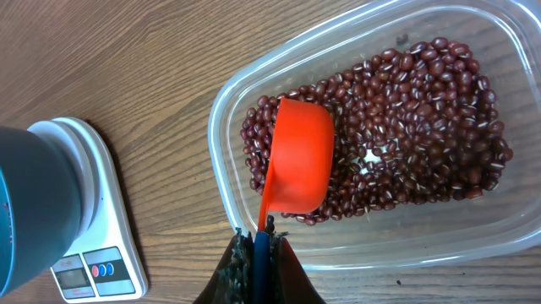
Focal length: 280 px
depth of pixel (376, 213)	195 mm
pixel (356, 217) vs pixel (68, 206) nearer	Pixel (356, 217)
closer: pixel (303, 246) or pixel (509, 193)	Pixel (509, 193)
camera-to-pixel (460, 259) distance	175 mm
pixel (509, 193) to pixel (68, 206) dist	345 mm
